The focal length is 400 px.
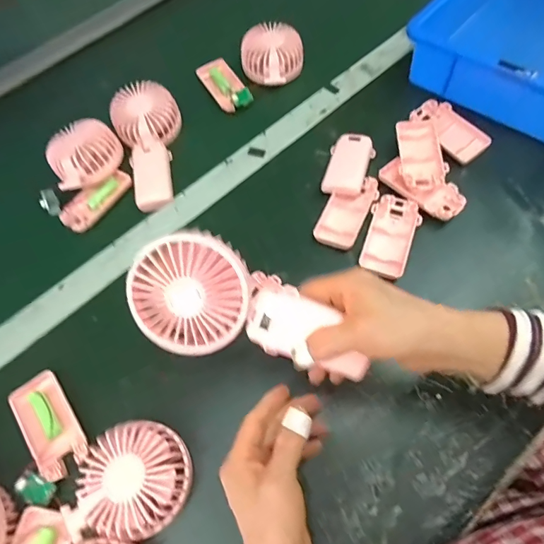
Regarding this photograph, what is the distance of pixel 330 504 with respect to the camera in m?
0.339

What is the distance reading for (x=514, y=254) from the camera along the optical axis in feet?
1.381

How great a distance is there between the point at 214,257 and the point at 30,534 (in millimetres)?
285

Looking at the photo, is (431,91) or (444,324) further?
(431,91)

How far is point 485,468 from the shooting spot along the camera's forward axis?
1.125ft

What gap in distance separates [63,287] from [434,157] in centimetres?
44.4

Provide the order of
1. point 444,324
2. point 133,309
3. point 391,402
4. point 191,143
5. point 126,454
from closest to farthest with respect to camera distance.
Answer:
point 444,324 < point 133,309 < point 126,454 < point 391,402 < point 191,143

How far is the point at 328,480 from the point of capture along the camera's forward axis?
34.6 cm

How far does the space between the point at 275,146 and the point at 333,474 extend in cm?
37.9

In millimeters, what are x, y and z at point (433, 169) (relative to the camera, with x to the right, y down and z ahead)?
(182, -115, 454)

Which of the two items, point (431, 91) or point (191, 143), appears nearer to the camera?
point (431, 91)

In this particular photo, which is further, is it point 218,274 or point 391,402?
point 391,402

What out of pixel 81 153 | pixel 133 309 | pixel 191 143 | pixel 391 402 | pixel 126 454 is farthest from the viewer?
pixel 191 143

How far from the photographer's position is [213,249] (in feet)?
0.917

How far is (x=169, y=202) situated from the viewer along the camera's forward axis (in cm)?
49.9

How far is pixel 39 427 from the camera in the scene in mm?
377

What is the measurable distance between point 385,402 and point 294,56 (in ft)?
1.546

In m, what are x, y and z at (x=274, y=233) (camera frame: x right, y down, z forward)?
(0.003, -0.044, 0.455)

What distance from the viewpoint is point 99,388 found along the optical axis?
0.395 metres

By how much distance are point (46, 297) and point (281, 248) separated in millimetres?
267

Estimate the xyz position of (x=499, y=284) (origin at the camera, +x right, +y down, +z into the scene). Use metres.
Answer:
(0.233, 0.013, 0.413)

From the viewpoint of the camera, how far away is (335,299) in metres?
0.302

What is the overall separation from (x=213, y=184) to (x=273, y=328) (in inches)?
10.27
